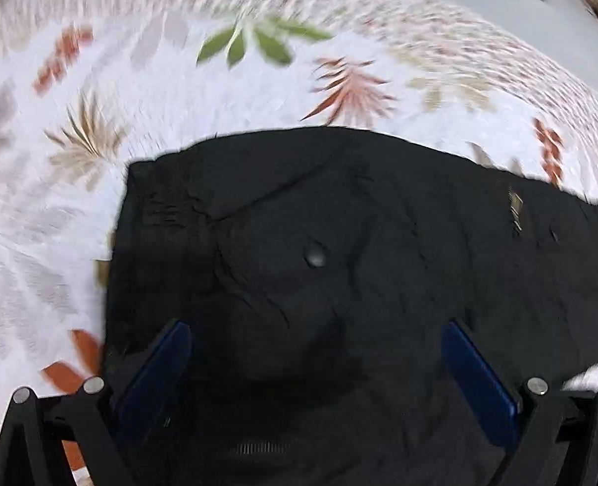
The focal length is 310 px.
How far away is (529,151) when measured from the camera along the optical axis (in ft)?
0.71

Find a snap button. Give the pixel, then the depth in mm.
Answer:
(316,256), 169 mm

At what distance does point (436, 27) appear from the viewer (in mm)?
230

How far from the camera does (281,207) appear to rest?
6.76 inches

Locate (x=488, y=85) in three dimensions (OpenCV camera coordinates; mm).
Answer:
(182, -154, 225)

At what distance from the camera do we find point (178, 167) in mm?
166

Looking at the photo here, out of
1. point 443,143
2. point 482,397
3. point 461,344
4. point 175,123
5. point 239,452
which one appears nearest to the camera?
point 482,397

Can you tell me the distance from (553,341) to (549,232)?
9.8 cm

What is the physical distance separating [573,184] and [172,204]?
36.8cm

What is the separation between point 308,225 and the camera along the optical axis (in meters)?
0.17

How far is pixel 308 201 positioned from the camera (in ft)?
0.57

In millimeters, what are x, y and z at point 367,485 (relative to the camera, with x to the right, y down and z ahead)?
(39, 148, 138)

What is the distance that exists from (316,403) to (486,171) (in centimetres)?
21.0

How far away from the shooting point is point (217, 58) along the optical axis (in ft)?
0.60

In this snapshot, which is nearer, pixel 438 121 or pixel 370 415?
pixel 370 415

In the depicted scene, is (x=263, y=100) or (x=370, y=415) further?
(x=263, y=100)

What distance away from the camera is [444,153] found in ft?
0.66

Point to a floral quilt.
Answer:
(42, 220)

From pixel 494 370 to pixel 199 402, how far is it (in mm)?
140
